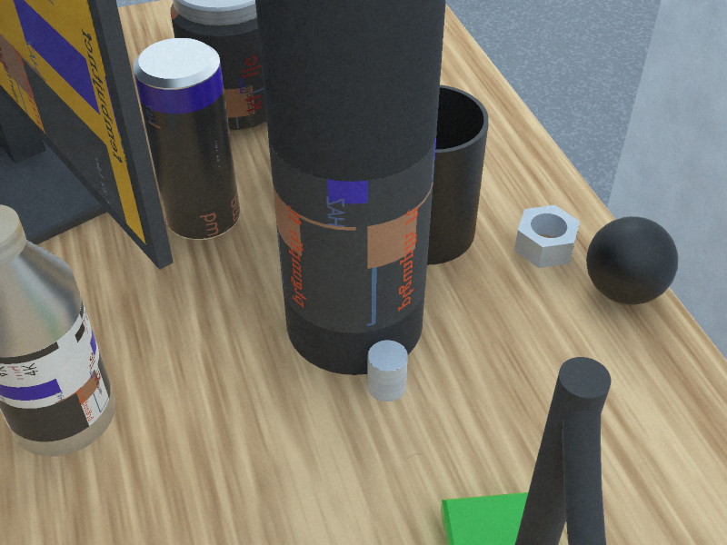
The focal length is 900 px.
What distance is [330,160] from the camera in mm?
431

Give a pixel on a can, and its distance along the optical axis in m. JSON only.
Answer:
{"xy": [189, 136], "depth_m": 0.564}

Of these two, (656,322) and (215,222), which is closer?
(656,322)

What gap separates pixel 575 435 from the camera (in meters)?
0.31

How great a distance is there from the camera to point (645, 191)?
1.22 m

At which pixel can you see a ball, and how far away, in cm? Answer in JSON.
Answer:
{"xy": [632, 260], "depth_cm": 55.2}

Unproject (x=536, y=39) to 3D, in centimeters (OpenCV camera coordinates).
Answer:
(44.8, -60.4, 233.1)

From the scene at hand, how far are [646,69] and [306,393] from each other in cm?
79.4

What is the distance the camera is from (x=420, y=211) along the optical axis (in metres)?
0.48

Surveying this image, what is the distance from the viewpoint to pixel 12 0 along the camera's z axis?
436 millimetres

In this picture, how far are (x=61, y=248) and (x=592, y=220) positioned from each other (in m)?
0.38

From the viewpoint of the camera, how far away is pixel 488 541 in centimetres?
45.9

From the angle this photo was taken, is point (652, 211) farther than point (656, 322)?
Yes

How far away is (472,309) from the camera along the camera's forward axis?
1.930 ft

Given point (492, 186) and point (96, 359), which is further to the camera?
point (492, 186)

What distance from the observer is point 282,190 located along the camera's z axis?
469 mm

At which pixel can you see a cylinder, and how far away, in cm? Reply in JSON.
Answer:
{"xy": [387, 371], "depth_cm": 51.6}

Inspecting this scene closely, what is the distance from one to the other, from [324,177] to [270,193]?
0.23 metres

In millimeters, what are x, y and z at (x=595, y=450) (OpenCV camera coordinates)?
(80, 61, 309)

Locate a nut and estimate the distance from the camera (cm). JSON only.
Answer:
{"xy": [550, 226], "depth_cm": 63.0}

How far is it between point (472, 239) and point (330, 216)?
0.19 meters
